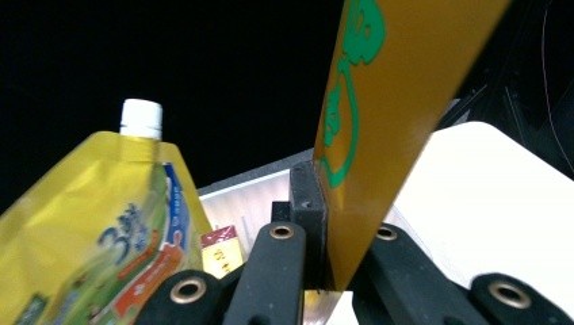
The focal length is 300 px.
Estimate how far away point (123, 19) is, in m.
0.679
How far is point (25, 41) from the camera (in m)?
0.657
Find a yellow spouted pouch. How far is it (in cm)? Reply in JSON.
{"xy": [104, 226], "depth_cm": 14.7}
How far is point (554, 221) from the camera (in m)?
0.305
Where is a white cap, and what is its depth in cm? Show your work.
Pixel: (142, 111)
Endpoints: (139, 136), (145, 101)
Apparent span = sqrt((145 - 139)**2 + (136 - 101)**2) = 36 px
Real span ~ 2.0 cm
Distance from the camera = focal length * real span / apparent span = 300 * 2.0 / 36 = 16.7 cm
